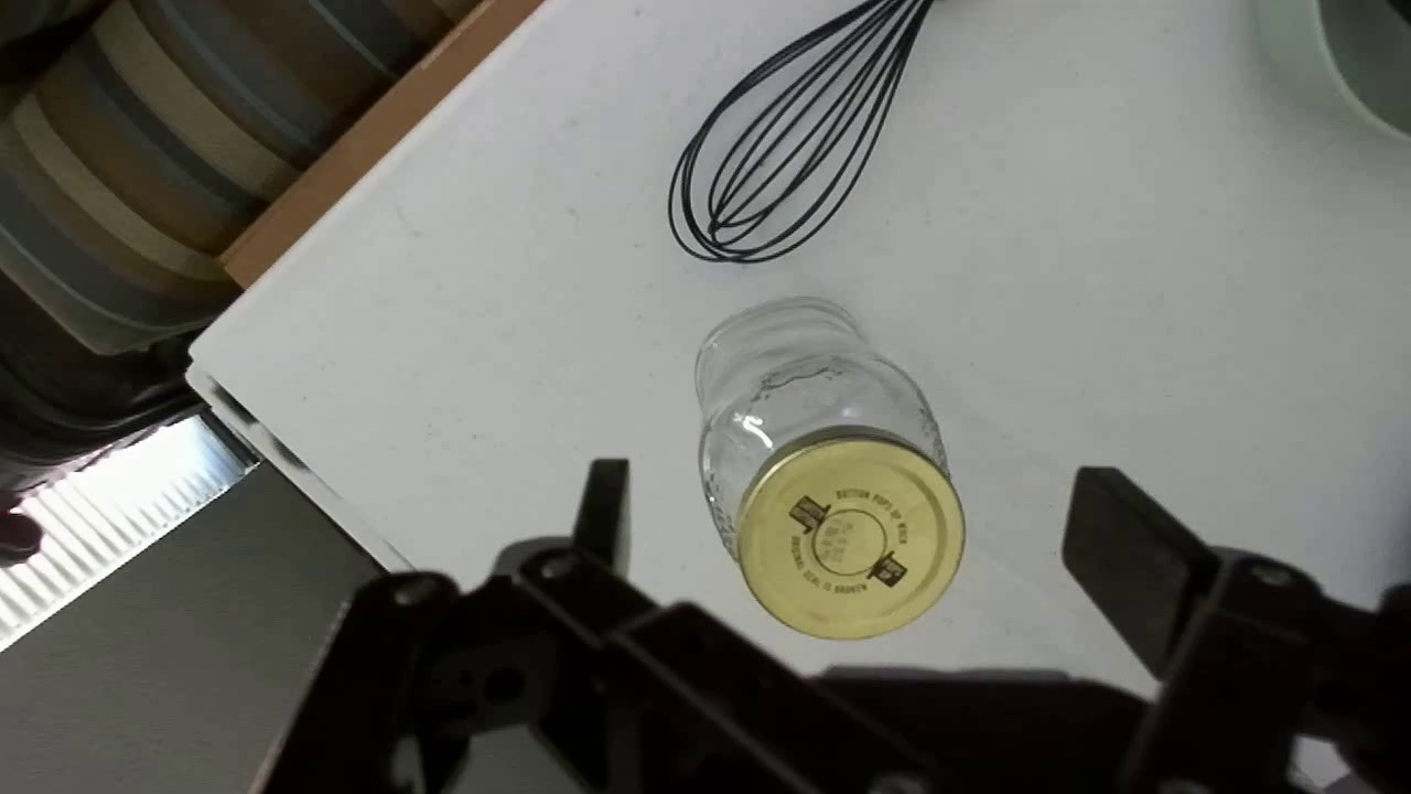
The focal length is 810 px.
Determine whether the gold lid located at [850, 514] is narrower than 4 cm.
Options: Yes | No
No
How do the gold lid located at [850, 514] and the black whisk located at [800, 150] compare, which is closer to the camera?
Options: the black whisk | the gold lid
the gold lid
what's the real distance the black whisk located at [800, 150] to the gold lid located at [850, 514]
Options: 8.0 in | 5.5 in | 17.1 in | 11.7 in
8.0 in
